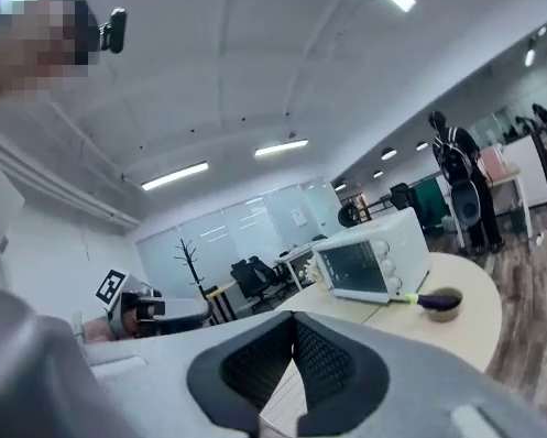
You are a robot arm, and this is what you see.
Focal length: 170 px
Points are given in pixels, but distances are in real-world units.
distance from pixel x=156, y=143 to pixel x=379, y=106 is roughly 4.63 m
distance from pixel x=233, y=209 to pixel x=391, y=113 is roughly 4.21 m
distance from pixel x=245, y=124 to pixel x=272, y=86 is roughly 1.08 m
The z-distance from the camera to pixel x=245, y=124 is 3.66 m.
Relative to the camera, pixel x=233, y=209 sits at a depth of 4.32 m.
